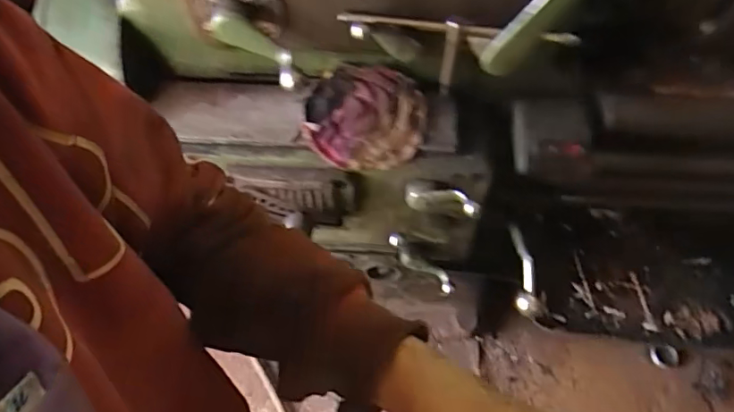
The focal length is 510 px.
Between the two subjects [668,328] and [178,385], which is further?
[668,328]

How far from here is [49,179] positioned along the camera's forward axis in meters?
0.212

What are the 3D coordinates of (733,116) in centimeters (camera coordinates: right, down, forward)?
(55.2, -13.6, 75.9)

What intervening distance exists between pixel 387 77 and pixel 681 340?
0.895m

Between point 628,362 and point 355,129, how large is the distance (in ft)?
3.321

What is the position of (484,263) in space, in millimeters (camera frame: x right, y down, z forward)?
(239, 115, 1052)

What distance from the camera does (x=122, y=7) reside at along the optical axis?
2.280ft

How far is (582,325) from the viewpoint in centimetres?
119.6

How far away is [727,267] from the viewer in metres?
1.192

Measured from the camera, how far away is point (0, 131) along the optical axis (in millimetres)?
188

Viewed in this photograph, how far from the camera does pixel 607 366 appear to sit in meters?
1.325

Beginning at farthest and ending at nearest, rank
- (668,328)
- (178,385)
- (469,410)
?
(668,328), (178,385), (469,410)

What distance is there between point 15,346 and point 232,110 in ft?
2.102

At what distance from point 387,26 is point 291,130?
0.211 metres

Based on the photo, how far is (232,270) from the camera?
0.326 meters

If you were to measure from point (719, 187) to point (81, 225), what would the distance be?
0.987 m

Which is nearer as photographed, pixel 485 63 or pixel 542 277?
pixel 485 63

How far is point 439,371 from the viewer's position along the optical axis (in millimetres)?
291

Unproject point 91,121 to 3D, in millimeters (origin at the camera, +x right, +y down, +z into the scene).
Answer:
(-135, -42, 249)

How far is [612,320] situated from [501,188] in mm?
485

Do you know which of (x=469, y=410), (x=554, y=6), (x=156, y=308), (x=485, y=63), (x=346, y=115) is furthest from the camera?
(x=346, y=115)

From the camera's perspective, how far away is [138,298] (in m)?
0.286

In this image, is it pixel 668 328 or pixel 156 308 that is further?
pixel 668 328
